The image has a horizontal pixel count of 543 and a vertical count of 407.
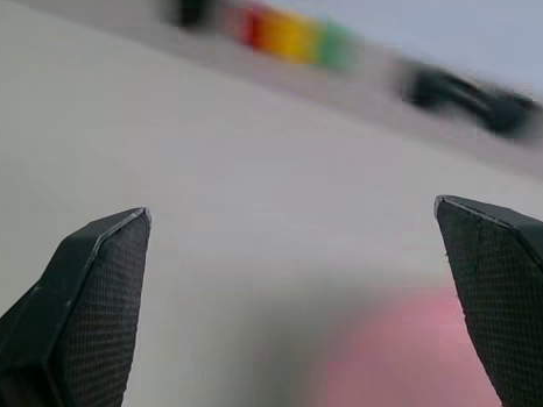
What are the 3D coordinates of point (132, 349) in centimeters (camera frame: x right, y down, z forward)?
(-2.6, 2.8, 8.6)

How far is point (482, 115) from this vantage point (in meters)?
0.456

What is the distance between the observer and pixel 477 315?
3.43 inches

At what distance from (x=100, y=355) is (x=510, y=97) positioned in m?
0.491

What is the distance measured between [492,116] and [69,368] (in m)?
0.471

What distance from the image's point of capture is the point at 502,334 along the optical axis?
78 millimetres

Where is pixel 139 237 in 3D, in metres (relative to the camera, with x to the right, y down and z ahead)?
(-0.027, 0.007, 0.094)

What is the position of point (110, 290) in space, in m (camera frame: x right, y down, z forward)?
(-0.026, 0.014, 0.074)

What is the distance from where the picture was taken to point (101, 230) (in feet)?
0.254

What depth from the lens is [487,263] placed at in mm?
82

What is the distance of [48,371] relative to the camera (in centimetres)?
5.5

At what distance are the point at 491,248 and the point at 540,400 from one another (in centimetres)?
2.4

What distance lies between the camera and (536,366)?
0.229 ft

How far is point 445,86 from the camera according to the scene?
47.1cm

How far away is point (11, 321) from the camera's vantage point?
0.060 m

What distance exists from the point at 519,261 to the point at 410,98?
432 millimetres

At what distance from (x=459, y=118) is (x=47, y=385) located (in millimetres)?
484
